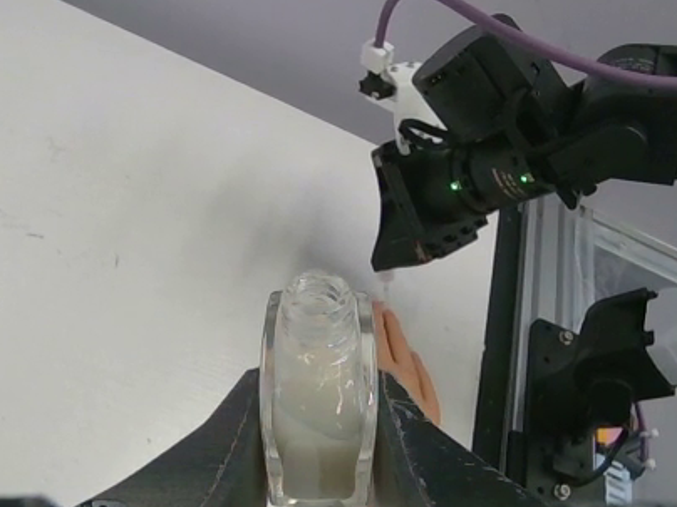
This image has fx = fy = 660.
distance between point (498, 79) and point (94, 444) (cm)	36.8
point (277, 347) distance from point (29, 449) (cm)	39.9
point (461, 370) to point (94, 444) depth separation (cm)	15.5
